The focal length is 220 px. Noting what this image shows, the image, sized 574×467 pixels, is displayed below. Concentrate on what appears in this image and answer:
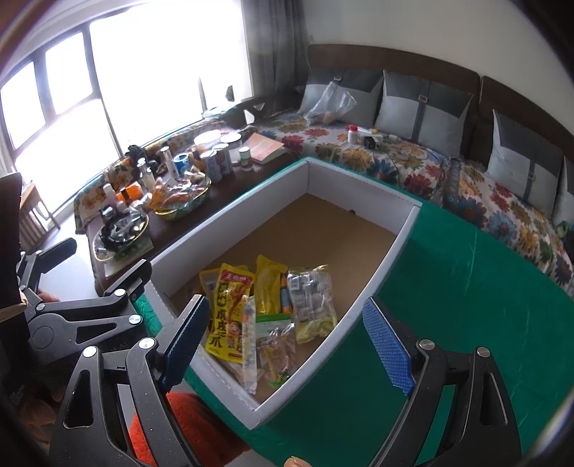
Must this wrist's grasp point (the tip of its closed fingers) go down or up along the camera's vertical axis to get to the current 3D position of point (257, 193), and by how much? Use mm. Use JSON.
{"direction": "up", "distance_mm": 132}

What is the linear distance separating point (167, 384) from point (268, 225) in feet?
1.56

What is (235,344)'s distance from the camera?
0.31 metres

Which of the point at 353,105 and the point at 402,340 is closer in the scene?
the point at 402,340

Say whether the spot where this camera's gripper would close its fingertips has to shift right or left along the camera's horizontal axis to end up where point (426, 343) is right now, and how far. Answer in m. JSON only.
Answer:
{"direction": "right", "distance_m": 0.058}

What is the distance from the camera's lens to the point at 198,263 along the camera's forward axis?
432 millimetres

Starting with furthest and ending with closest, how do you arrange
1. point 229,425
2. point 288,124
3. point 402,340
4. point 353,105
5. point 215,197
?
point 288,124, point 353,105, point 215,197, point 229,425, point 402,340

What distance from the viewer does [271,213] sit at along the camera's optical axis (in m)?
0.54

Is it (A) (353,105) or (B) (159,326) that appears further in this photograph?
(A) (353,105)

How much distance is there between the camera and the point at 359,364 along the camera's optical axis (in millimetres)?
292

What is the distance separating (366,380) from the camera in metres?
0.27

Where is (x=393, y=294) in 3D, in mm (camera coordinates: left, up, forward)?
(-204, -106, 371)

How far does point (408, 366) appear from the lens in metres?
0.06

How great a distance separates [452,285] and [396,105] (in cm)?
112.6

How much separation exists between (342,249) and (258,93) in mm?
1570

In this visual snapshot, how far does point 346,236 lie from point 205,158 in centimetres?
60.3

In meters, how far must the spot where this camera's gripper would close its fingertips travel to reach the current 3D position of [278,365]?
0.23

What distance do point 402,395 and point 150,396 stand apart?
0.35 metres

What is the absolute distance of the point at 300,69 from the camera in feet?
4.64

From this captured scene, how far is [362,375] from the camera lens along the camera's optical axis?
0.28 metres

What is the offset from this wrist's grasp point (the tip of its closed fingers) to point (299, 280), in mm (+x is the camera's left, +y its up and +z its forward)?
(-23, -32, 231)

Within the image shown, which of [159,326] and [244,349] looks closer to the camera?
[244,349]

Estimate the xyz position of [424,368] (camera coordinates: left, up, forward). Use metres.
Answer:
(-0.051, -0.048, 0.059)

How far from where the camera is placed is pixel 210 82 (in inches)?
92.06

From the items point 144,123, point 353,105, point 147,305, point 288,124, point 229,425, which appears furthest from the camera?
point 144,123

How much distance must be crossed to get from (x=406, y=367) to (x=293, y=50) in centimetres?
198.1

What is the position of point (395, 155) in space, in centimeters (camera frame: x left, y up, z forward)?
(-53.2, 39.7, 91.5)
